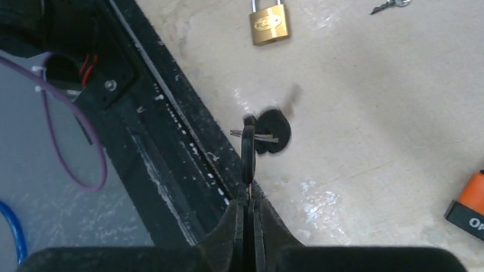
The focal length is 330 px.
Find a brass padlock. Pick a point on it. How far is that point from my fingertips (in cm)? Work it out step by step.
Where the fingertips would meet: pixel (250, 193), depth ~ 14.8 cm
Brass padlock: pixel (269, 30), depth ~ 31.6 cm
Ahead = object depth - fingertip depth = 31.6 - 14.8 = 16.8 cm
Right of the fingertips ~ 1.6 cm
Down from the fingertips ~ -12.5 cm
Total distance = sqrt(ahead**2 + right**2 + down**2) = sqrt(16.8**2 + 1.6**2 + (-12.5)**2) = 21.0 cm
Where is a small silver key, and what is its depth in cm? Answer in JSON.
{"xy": [400, 0], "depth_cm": 27.5}
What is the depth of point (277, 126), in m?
0.163
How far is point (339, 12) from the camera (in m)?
0.297
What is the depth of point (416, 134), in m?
0.272
